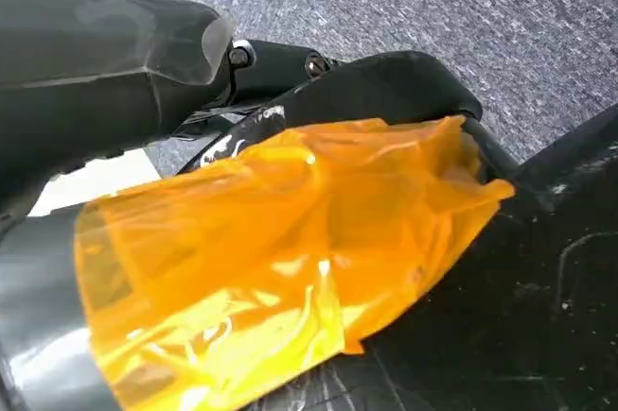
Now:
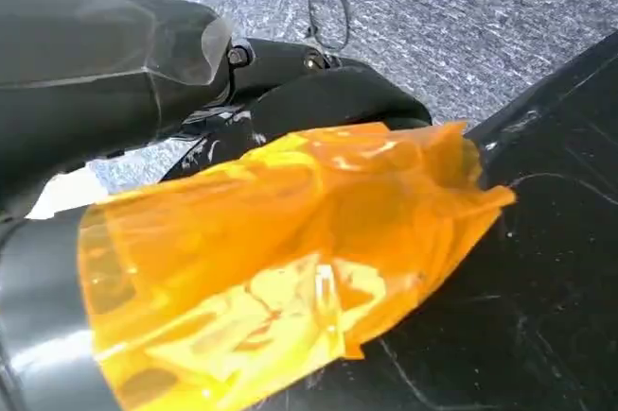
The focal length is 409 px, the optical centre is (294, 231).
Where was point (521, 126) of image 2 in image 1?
[600, 166]
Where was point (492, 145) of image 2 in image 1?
[561, 189]
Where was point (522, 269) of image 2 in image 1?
[575, 351]
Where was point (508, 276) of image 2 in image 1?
[558, 357]
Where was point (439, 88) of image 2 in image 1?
[476, 34]
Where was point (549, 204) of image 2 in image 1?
[615, 272]
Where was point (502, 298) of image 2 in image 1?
[548, 382]
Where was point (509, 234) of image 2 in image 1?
[566, 306]
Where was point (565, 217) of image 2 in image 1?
out of view
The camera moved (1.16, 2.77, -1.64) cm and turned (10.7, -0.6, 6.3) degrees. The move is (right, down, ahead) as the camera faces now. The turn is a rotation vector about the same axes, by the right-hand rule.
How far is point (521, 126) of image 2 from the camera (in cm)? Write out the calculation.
In image 1: (600, 166)
Lens distortion: small
Corrected for the turn = (600, 166) rotated by (-10.7, 0.6, -6.3) degrees = (596, 210)
Parallax in y = 210 - 126 = 84 px
Pixels from centre = 210 - 231 = -21 px
Depth = (focal length * move down - pixels from centre * move ahead) / parallax = (409 * 2.77 - (-21) * (-1.64)) / 84 = (1132.93 - 34.44) / 84 = 1098.49 / 84 = 13.1 cm
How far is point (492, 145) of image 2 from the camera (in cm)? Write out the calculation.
In image 1: (561, 189)
Lens distortion: small
Corrected for the turn = (561, 189) rotated by (-10.7, 0.6, -6.3) degrees = (563, 236)
Parallax in y = 236 - 145 = 91 px
Pixels from centre = 236 - 231 = 5 px
Depth = (focal length * move down - pixels from centre * move ahead) / parallax = (409 * 2.77 - 5 * (-1.64)) / 91 = (1132.93 - (-8.2)) / 91 = 1141.13 / 91 = 12.5 cm
